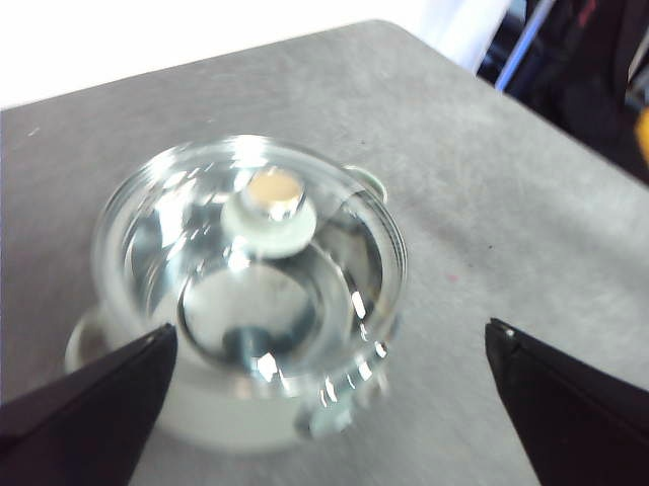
<question>Of the two, pixel (x=583, y=450) and pixel (x=93, y=216), which one is farther back? Return JSON.</question>
<answer>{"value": "pixel (x=93, y=216)"}</answer>
<question>Of the two, pixel (x=172, y=20) and pixel (x=9, y=267), which one is farther back? Return JSON.</question>
<answer>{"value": "pixel (x=172, y=20)"}</answer>
<question>Of the two, pixel (x=134, y=110) and pixel (x=341, y=289), which one is farther back? Return JSON.</question>
<answer>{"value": "pixel (x=134, y=110)"}</answer>
<question>Let me know the depth of pixel (x=610, y=339). Give it in centimeters. Return JSON.</question>
<answer>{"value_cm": 55.8}</answer>
<question>How far do you reckon pixel (x=93, y=216) is from pixel (x=583, y=450)? Give it in centimeters. Return JSON.</question>
<answer>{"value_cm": 53.9}</answer>
